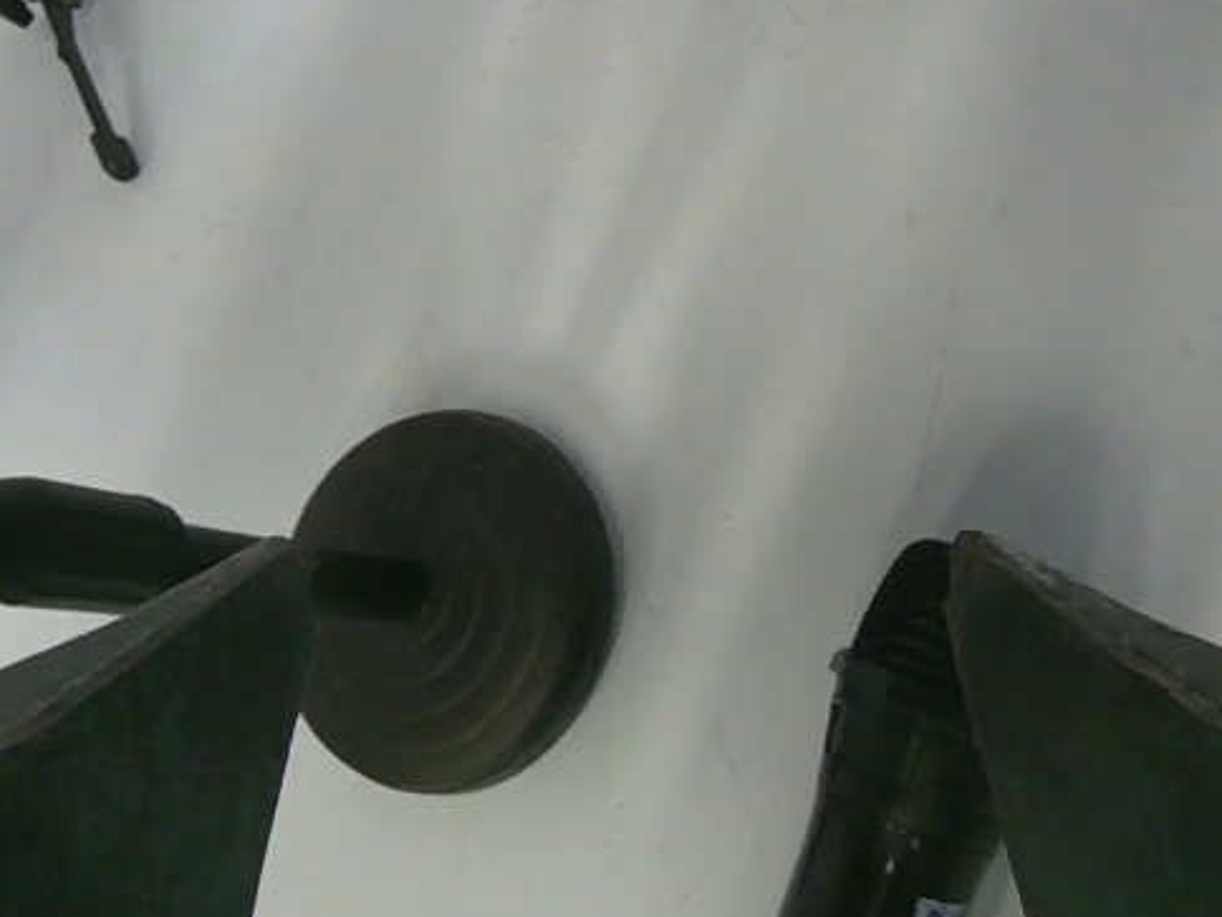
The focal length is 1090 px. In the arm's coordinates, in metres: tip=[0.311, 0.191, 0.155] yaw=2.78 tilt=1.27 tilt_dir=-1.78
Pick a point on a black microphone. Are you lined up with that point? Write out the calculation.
Black microphone: at (902, 845)
Spot straight below the gripper: (847, 659)
Error right in the image ≈ 0.009 m
Error up in the image ≈ -0.038 m
Image right, in the arm's axes = (cos(yaw), sin(yaw)) = (cos(2.78), sin(2.78)) = (-0.935, 0.354)
Image up, in the arm's axes = (-sin(yaw), cos(yaw)) = (-0.354, -0.935)
Move = error right × image right + error up × image up = 0.009 × (-0.935, 0.354) + (-0.038) × (-0.354, -0.935) = (0.005, 0.039) m
Goal = tip + move = (0.311, 0.191) + (0.005, 0.039) = (0.316, 0.230) m
Length of the move = √(0.005² + 0.039²) = 0.039 m
Lined up (within 0.02 m)? 0.039 ≥ 0.02, so no
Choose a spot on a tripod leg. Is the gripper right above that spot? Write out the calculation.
Tripod leg: at (114, 152)
Spot straight below the gripper: (847, 659)
Error right in the image ≈ -0.299 m
Error up in the image ≈ 0.228 m
Image right, in the arm's axes = (cos(yaw), sin(yaw)) = (cos(2.78), sin(2.78)) = (-0.935, 0.354)
Image up, in the arm's axes = (-sin(yaw), cos(yaw)) = (-0.354, -0.935)
Move = error right × image right + error up × image up = -0.299 × (-0.935, 0.354) + 0.228 × (-0.354, -0.935) = (0.199, -0.319) m
Goal = tip + move = (0.311, 0.191) + (0.199, -0.319) = (0.510, -0.128) m
Length of the move = √(0.199² + (-0.319)²) = 0.376 m
Lined up (within 0.02 m)? 0.376 ≥ 0.02, so no
